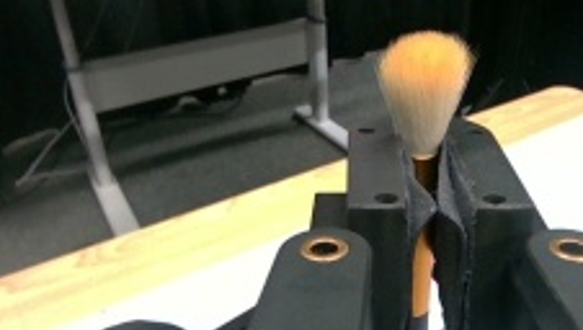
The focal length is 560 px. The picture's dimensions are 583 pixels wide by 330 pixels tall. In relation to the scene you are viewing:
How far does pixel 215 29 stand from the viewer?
6.758ft

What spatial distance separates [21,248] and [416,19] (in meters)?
1.95

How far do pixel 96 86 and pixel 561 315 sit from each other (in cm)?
173.6

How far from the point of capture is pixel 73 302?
1.315 feet

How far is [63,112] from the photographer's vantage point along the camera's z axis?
6.725 ft

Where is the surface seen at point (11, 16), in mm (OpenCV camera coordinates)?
(-837, -449, 1865)

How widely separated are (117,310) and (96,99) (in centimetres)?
143.5

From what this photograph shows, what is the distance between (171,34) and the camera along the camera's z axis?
6.540ft

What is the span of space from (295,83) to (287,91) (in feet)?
0.31

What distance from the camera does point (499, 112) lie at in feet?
2.06

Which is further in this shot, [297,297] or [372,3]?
[372,3]

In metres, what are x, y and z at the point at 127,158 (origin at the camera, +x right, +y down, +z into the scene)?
(-0.538, -0.019, 1.990)

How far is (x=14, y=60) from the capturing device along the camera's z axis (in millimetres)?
1924

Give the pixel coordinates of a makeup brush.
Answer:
(424, 94)

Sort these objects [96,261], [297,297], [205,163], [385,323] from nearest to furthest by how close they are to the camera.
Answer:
1. [297,297]
2. [385,323]
3. [96,261]
4. [205,163]

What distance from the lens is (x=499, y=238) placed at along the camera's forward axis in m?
0.08

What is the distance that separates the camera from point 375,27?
2.60 m

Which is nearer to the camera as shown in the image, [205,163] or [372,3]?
[205,163]
